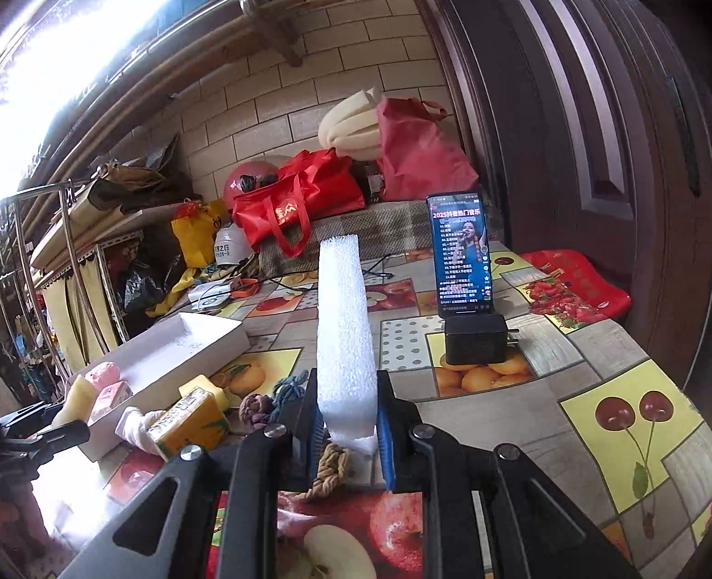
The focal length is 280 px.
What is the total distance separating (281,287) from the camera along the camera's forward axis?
2.206 feet

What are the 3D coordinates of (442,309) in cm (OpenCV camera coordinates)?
(11.1, 2.5, 35.0)

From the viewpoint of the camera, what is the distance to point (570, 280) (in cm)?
52.5

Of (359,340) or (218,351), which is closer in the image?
(359,340)

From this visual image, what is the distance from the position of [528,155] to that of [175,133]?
59.83 inches

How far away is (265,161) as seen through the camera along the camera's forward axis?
0.946 m

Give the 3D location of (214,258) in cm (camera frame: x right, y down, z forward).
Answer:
(-56.3, -13.0, 101.7)

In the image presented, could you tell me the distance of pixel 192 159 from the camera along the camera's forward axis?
3.599 ft

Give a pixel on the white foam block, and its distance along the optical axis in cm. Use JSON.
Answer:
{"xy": [344, 333], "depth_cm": 10.7}

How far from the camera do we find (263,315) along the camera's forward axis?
51.1 centimetres

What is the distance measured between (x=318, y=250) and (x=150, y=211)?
26.20 inches

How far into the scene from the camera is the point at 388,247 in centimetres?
78.9

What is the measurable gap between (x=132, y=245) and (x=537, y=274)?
153.1 cm

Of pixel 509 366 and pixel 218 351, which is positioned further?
pixel 218 351

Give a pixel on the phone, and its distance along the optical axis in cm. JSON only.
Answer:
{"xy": [462, 253], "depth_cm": 33.6}

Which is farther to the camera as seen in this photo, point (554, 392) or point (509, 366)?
point (509, 366)

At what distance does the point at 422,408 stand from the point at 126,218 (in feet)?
3.549

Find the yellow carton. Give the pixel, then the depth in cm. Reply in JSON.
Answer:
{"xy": [191, 424], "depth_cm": 18.6}

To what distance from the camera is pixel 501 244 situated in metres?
0.584

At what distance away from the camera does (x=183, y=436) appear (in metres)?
0.176
